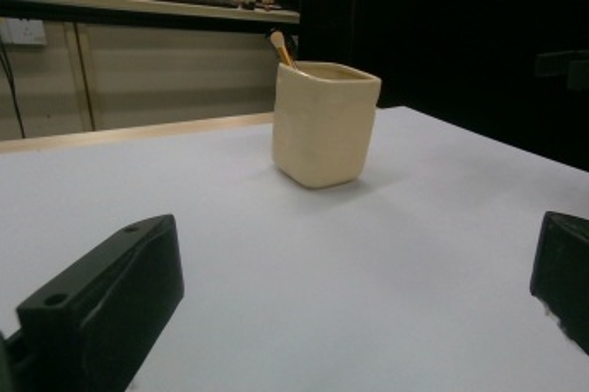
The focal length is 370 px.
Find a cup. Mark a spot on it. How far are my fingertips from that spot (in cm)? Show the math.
Where the fingertips would meet: pixel (351, 227), depth ~ 11.4 cm
Cup: pixel (324, 124), depth ~ 33.2 cm
Ahead = object depth - fingertip depth = 33.2 - 11.4 = 21.8 cm
Right of the fingertips ~ -0.6 cm
Down from the fingertips ~ -7.9 cm
Distance = sqrt(ahead**2 + right**2 + down**2) = sqrt(21.8**2 + (-0.6)**2 + (-7.9)**2) = 23.2 cm
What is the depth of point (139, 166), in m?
0.367
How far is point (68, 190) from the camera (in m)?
0.314
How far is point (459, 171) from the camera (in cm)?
47.3
